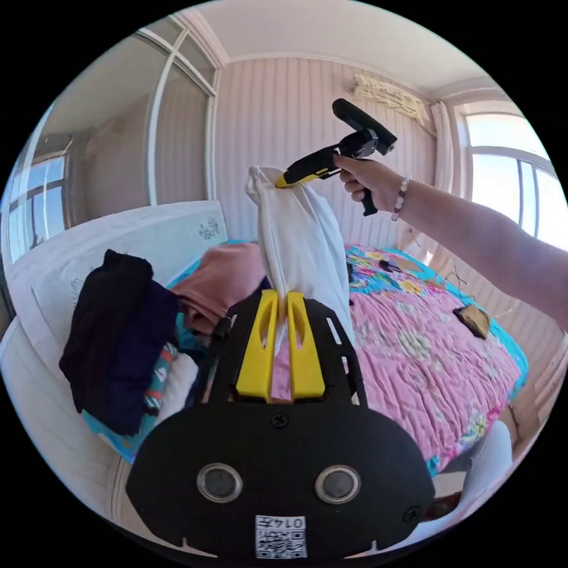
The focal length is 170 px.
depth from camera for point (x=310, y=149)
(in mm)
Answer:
1395 mm
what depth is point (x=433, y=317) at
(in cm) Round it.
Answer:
69 cm
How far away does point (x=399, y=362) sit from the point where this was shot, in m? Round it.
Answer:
0.50 m
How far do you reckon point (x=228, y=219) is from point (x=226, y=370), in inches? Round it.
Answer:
81 in
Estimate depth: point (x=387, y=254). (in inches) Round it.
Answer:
62 in
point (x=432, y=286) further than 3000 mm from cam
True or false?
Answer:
false
